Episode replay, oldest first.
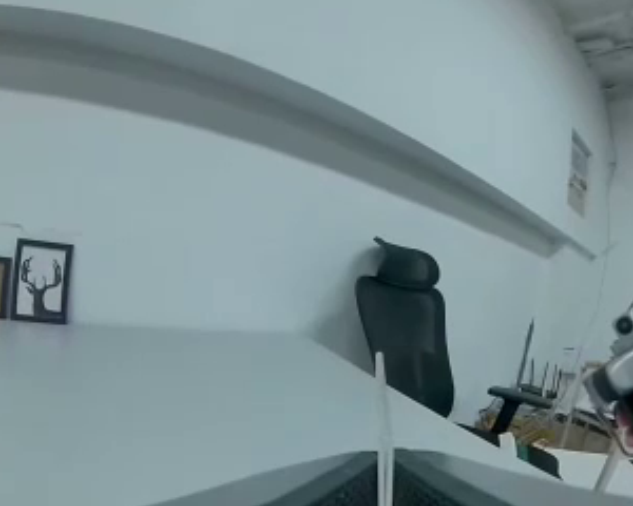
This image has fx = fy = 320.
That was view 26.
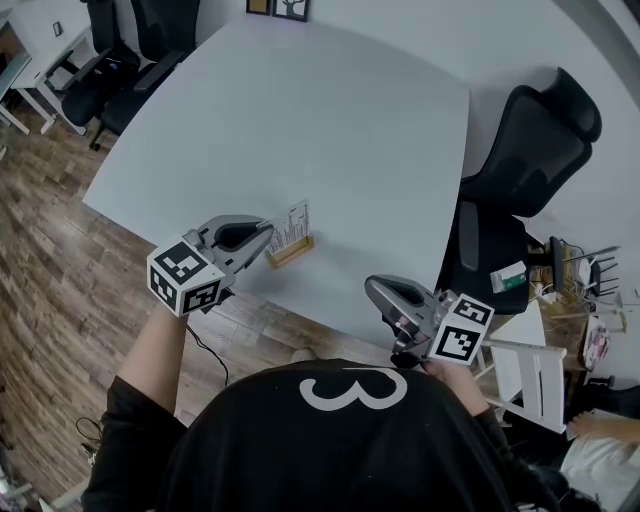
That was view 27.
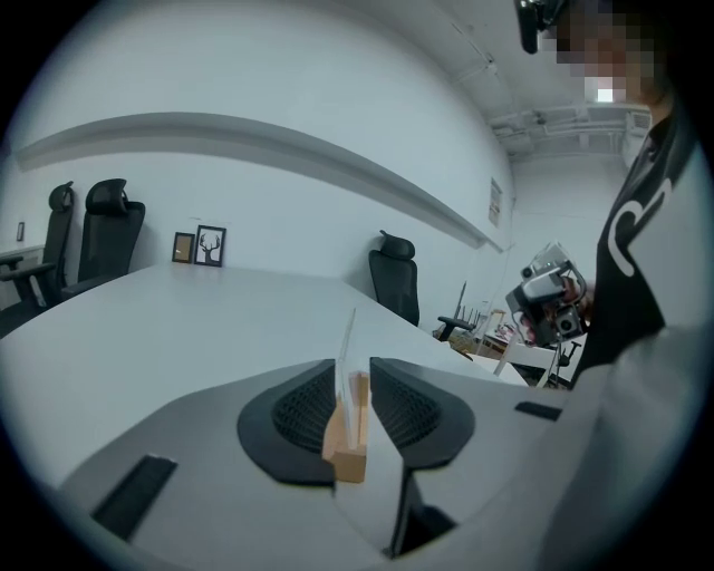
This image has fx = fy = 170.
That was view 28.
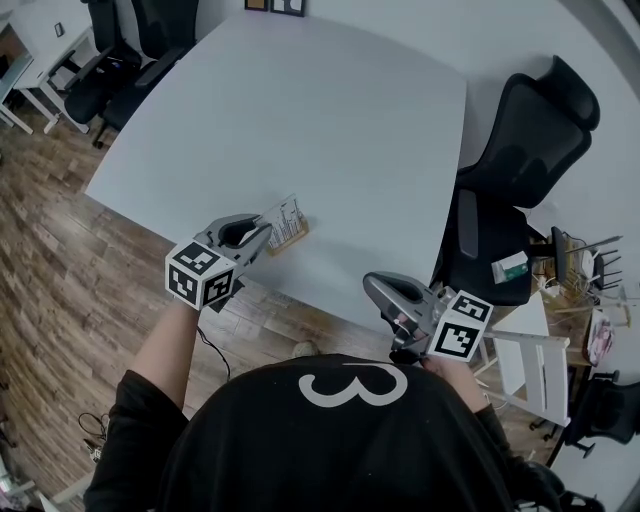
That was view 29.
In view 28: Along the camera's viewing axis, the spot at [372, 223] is 1.03 m out.
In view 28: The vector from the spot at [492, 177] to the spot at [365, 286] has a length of 1.97 m.
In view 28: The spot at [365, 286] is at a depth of 1.12 m.
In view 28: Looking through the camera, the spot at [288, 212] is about 0.81 m away.
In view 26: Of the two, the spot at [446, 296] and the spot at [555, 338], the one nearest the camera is the spot at [446, 296].
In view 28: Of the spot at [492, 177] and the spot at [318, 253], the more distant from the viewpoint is the spot at [492, 177].
